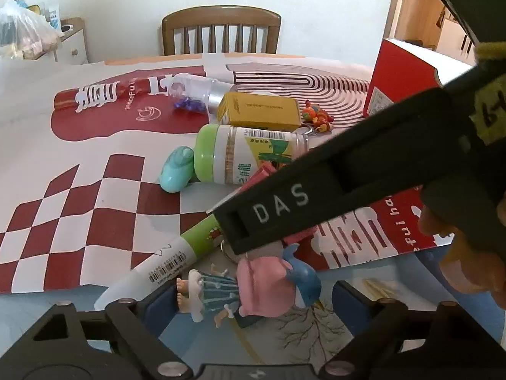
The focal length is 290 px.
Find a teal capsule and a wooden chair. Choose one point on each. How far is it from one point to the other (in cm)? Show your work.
Teal capsule: pixel (175, 168), depth ≈ 20.0 cm
Wooden chair: pixel (221, 17), depth ≈ 87.1 cm
Difference in the image plane ≈ 70.7 cm
Depth difference = 87.1 - 20.0 = 67.1 cm
Straight-line distance = sqrt(difference in the image plane^2 + depth difference^2) = sqrt(70.7^2 + 67.1^2) = 97.5 cm
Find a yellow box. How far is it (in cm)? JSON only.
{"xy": [259, 111], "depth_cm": 23.9}
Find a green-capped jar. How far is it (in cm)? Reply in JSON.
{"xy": [244, 152], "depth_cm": 19.4}
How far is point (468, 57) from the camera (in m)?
1.51
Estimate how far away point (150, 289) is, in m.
0.14
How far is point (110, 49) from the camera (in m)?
0.88
